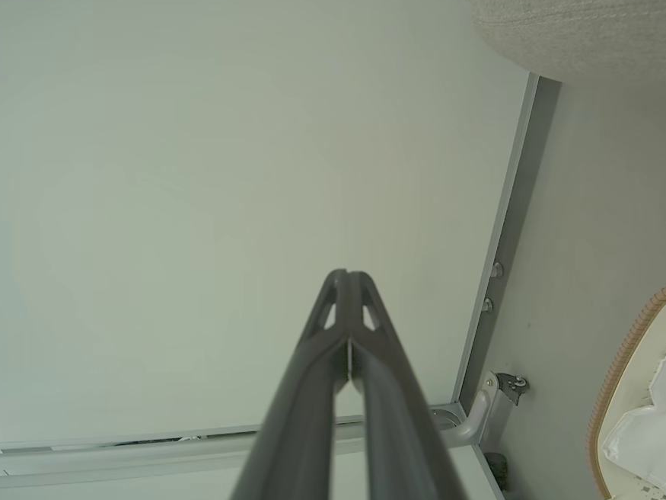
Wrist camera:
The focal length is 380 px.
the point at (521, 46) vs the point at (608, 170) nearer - the point at (521, 46)
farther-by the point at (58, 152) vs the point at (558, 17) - 340 mm
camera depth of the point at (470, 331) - 855 mm
